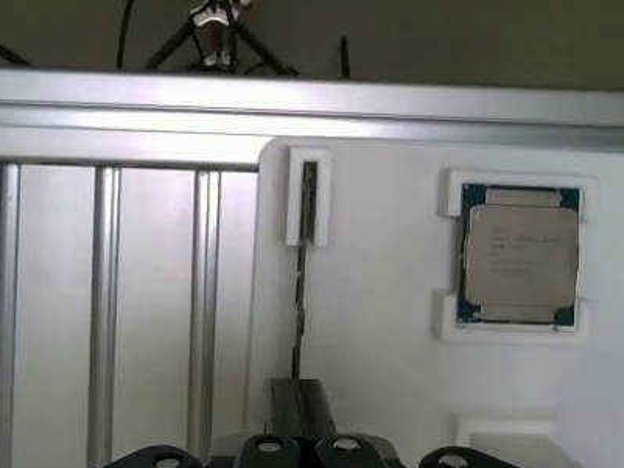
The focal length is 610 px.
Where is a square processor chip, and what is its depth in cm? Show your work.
Location: (522, 230)
Endpoints: (516, 322), (522, 188)
Apparent span = √((522 − 516)² + (322 − 188)²) = 134 px
Physical span ≈ 5.0 cm
Distance = focal length × physical span / apparent span = 610 × 5.0 / 134 = 22.8 cm
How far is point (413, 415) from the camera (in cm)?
23.5
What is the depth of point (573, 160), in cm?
23.8
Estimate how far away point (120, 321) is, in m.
0.240
